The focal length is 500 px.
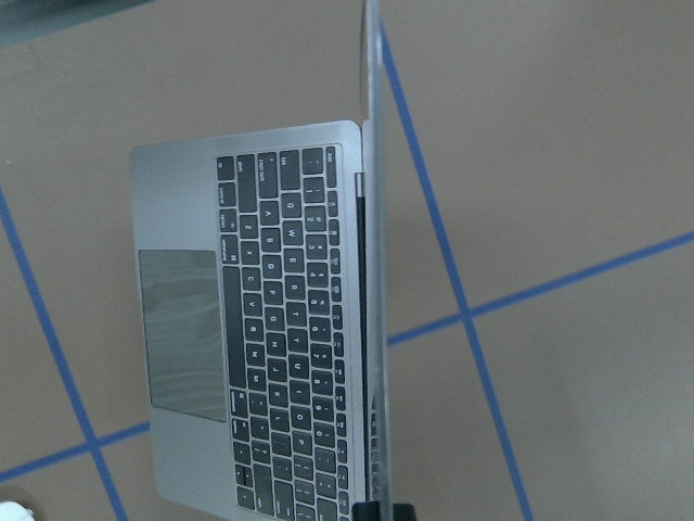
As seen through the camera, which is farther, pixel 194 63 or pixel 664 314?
pixel 664 314

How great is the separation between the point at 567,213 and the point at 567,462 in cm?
26.5

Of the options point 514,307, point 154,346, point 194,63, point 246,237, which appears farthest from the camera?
point 514,307

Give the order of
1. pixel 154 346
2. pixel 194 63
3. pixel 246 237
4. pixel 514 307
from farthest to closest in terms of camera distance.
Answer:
pixel 514 307, pixel 194 63, pixel 154 346, pixel 246 237

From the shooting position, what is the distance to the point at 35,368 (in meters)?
0.498

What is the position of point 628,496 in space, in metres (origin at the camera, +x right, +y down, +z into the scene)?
(0.305, 0.253, 0.542)

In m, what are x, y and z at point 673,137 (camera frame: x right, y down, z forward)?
(0.339, -0.130, 0.519)

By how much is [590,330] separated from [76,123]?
559 millimetres

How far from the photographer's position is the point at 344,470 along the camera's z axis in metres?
0.305

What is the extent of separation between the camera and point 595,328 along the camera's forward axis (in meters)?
0.528

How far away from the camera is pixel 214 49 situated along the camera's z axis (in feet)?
1.607

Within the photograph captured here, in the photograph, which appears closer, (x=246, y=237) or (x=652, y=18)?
(x=246, y=237)

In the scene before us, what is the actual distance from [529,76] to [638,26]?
12.4 cm

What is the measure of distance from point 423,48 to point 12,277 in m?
0.464

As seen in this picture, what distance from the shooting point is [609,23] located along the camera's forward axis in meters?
0.507

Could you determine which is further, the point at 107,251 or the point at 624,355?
the point at 624,355

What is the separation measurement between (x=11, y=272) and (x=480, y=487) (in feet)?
1.722

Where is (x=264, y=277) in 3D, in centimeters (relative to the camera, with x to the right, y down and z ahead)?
(-5.2, 0.9, 31.8)

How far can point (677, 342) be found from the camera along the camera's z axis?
534 mm

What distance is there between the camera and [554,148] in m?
0.513

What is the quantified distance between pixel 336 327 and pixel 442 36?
0.347m

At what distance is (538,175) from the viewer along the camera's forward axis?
0.514 m

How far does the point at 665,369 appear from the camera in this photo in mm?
535
